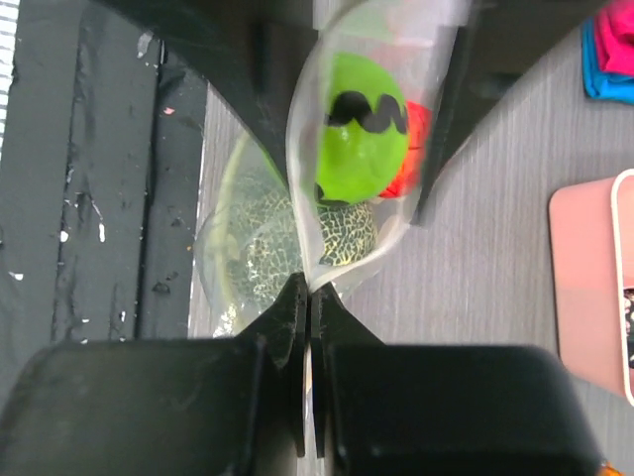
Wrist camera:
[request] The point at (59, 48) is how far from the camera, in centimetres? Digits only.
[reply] 30.2
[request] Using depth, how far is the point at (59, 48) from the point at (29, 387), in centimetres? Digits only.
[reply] 36.1
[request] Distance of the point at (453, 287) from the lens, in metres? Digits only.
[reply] 0.408
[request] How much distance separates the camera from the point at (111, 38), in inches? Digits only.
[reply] 12.3
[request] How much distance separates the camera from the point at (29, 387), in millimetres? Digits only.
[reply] 33
